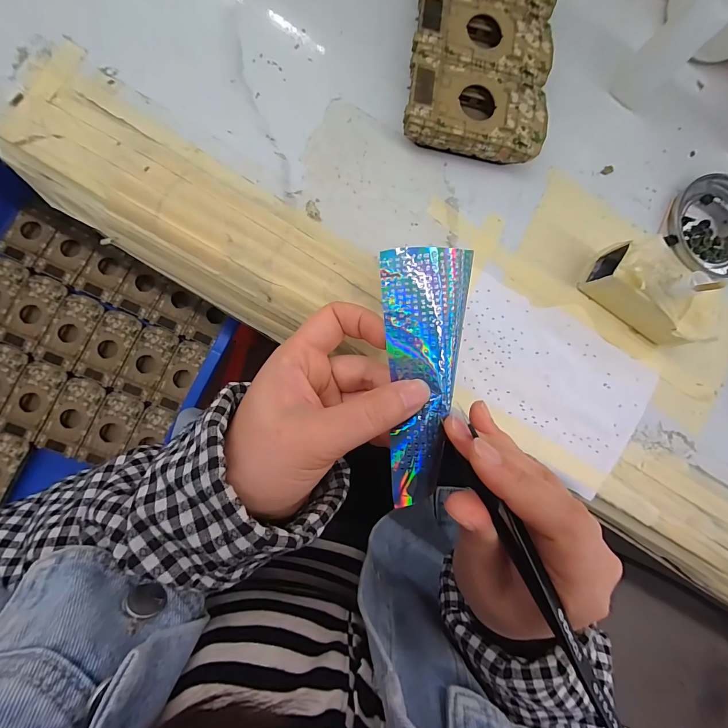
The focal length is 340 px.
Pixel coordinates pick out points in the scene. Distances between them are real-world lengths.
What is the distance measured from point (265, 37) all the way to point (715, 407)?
41.8cm

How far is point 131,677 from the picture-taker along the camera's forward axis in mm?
125

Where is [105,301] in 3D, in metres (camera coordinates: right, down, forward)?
(-0.344, -0.084, 0.459)

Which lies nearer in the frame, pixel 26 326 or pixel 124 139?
pixel 124 139

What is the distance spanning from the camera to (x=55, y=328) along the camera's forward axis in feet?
1.464

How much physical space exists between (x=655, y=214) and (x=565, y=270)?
91mm

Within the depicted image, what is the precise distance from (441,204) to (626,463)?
0.230 m

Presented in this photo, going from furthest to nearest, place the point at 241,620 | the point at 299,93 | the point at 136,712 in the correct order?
the point at 299,93
the point at 241,620
the point at 136,712

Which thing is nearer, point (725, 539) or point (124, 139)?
point (124, 139)

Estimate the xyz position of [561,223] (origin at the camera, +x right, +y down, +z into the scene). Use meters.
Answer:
(0.147, -0.105, 0.256)

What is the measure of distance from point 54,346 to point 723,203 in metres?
0.718

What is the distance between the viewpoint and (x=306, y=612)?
20.8 centimetres

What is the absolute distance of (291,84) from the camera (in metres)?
0.232

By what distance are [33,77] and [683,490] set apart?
1.692 ft

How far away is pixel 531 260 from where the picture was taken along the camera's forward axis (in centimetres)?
24.9

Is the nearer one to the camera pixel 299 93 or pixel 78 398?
pixel 299 93

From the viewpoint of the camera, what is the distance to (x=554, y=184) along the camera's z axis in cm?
25.6

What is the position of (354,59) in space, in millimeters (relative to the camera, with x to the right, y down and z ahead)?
(-7, -212, 239)

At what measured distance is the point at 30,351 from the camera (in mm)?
440

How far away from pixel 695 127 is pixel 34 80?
0.474 m

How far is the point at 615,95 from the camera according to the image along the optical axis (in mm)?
267

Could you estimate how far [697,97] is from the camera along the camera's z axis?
0.919ft

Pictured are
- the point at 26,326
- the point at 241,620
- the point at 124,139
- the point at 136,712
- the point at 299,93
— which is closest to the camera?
the point at 136,712
